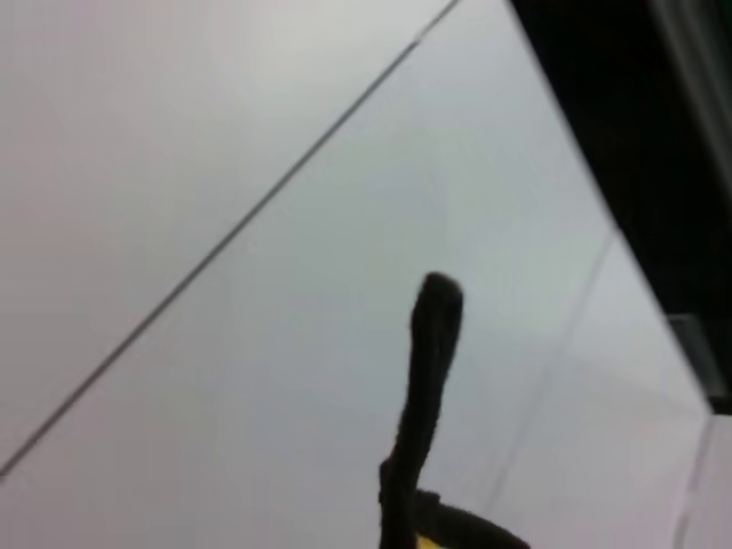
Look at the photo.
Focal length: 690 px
1. What's the camera depth reading for point (29, 235) (cm)? Return JSON.
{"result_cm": 42.1}
2. depth from camera for point (522, 466)
(in cm) Return JSON.
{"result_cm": 79.1}
3. Can you tell how far point (229, 308) is from the camera (cm)? Return JSON.
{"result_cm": 51.8}
4. What is the direct line distance between point (645, 499) and point (299, 231) (cm)? Return JSON.
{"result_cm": 74.0}
5. closer to camera: point (684, 108) or point (299, 231)? Return JSON.
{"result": "point (299, 231)"}
